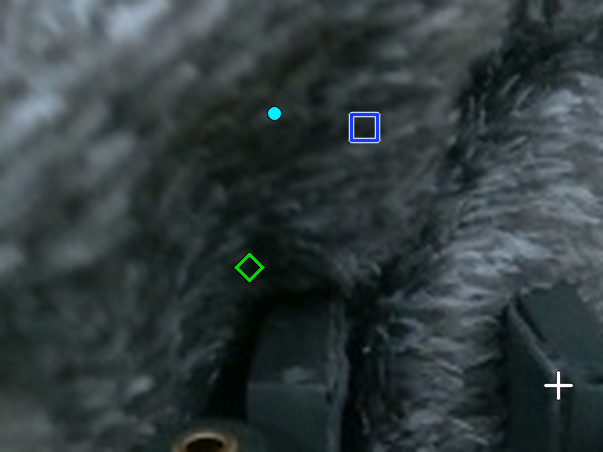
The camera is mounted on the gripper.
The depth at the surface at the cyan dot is 3 inches.
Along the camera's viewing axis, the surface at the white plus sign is 3 inches out.
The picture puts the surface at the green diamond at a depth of 4 inches.
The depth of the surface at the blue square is 3 inches.
